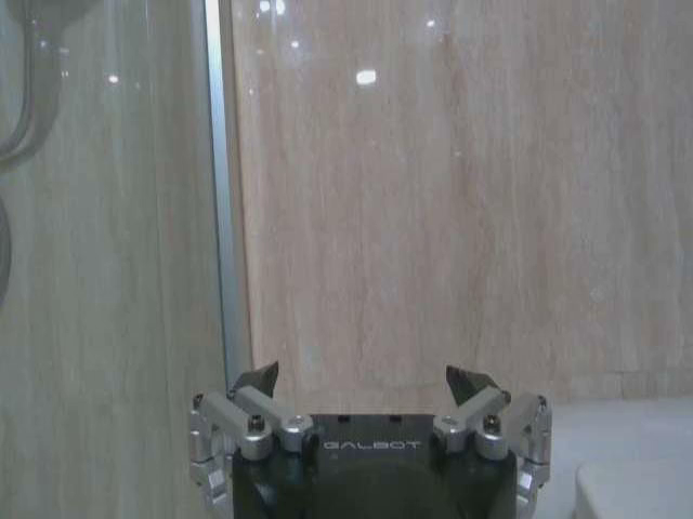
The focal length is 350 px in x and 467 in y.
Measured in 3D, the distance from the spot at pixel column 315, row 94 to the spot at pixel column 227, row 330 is thirty centimetres.
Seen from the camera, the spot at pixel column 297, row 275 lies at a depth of fifty-three centimetres.
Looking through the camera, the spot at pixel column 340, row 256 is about fifty-two centimetres away.
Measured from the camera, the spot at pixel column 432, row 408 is fifty centimetres away.
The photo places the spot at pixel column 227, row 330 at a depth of fifty-one centimetres.
